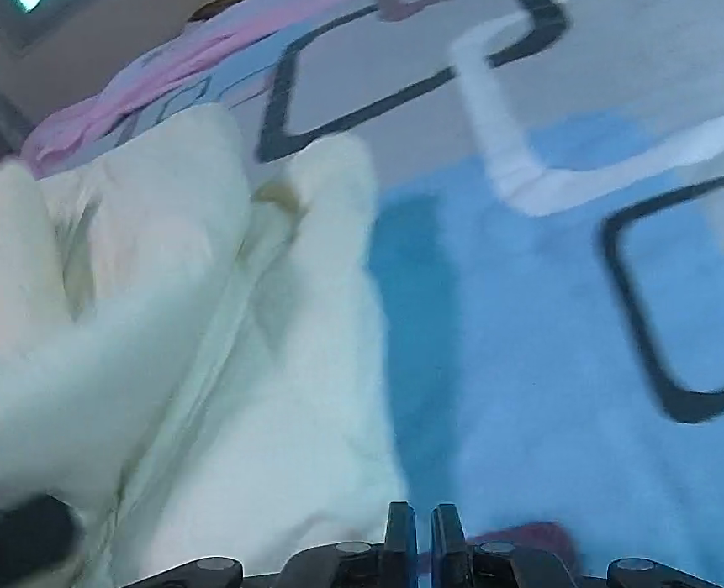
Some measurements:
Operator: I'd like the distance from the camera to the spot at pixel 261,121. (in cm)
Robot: 52.4cm
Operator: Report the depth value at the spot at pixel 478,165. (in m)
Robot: 0.339m
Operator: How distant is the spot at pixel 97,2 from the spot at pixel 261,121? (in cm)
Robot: 171.2cm
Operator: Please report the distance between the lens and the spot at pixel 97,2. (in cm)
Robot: 179.4cm
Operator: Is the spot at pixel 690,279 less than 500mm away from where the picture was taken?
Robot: yes
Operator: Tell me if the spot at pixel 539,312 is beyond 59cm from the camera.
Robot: no
